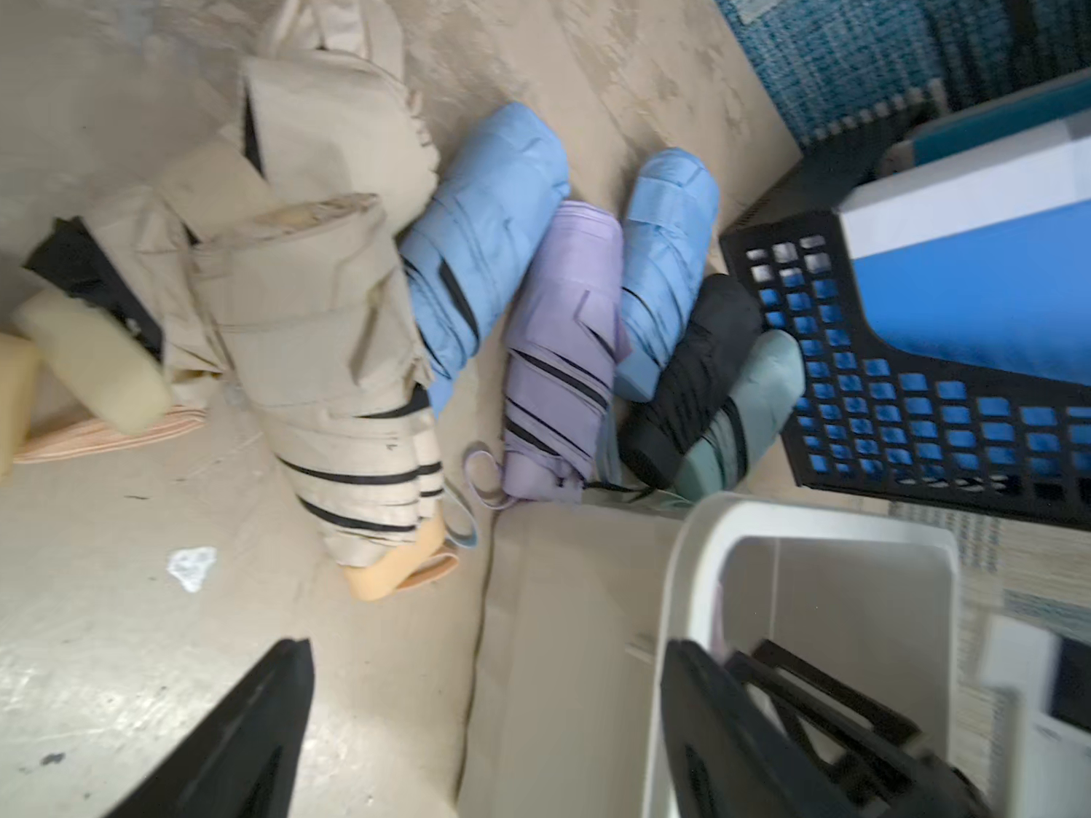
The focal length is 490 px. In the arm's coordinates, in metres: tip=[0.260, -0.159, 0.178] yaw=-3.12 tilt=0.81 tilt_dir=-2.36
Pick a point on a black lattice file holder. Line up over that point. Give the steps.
Black lattice file holder: pixel (904, 425)
Spot straight below the gripper: (280, 526)
Offset right in the image ≈ 0.438 m
Offset up in the image ≈ 0.038 m
Image right, in the arm's axes = (cos(yaw), sin(yaw)) = (cos(-3.12), sin(-3.12)) = (-1.000, -0.022)
Image up, in the arm's axes = (-sin(yaw), cos(yaw)) = (0.022, -1.000)
Move = offset right × image right + offset up × image up = 0.438 × (-1.000, -0.022) + 0.038 × (0.022, -1.000) = (-0.437, -0.048) m
Target = tip + move = (0.260, -0.159) + (-0.437, -0.048) = (-0.177, -0.207) m
Distance to move = √((-0.437)² + (-0.048)²) = 0.440 m
Lined up to begin with (within 0.02 m)? 0.440 ≥ 0.02, so no
